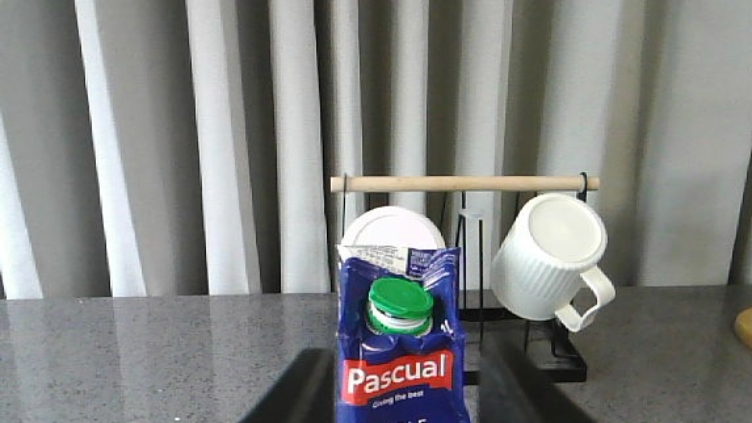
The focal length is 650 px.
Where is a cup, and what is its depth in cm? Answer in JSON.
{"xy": [549, 252], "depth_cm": 52.5}
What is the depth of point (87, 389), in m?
0.565
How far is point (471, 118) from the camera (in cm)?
72.1
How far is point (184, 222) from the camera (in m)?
0.756
